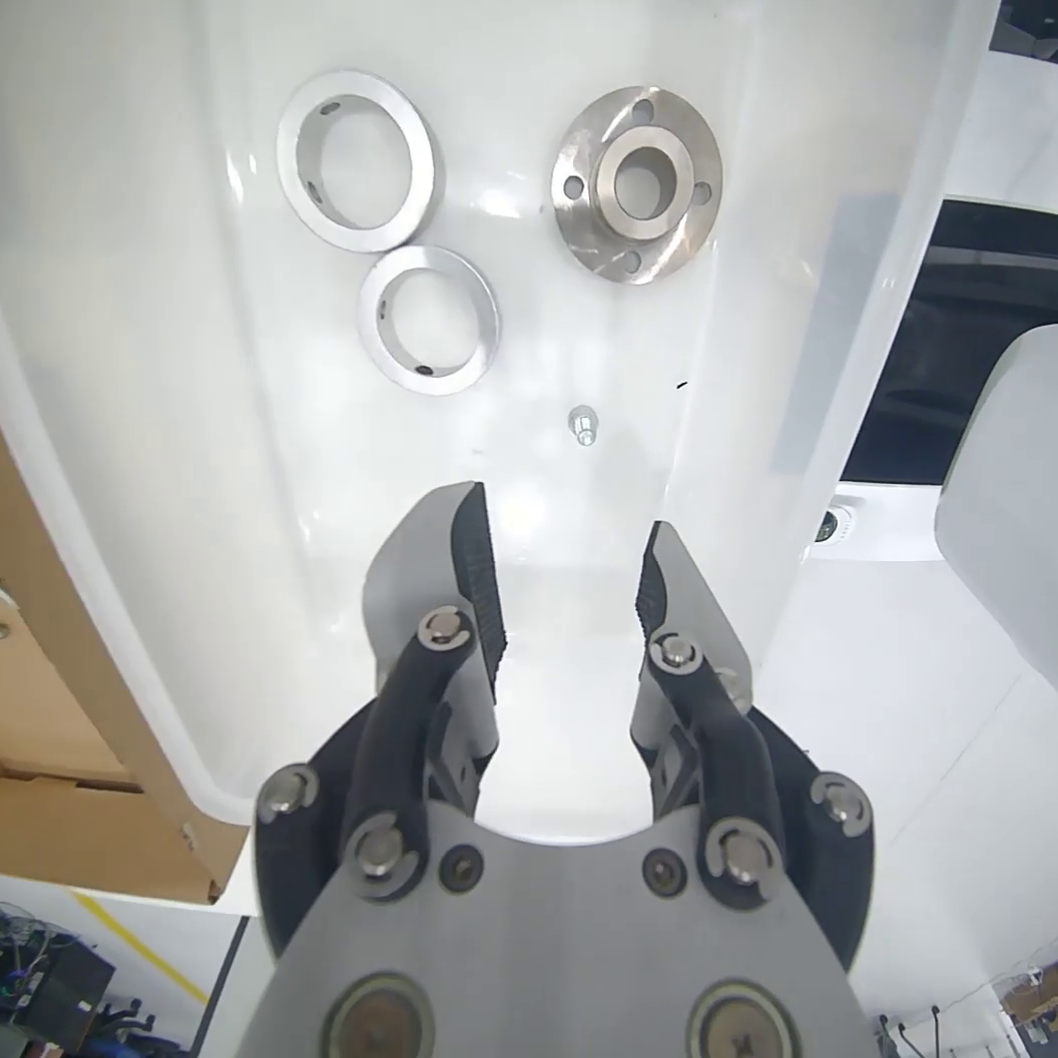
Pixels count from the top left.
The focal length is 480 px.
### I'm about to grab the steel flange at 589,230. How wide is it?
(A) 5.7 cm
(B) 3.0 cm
(A)

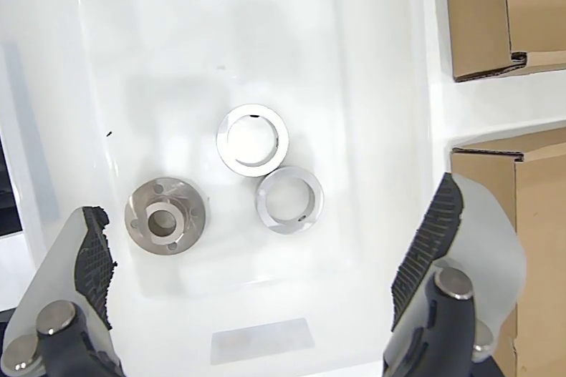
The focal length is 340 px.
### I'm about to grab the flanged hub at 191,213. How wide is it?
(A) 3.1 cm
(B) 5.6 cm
(B)

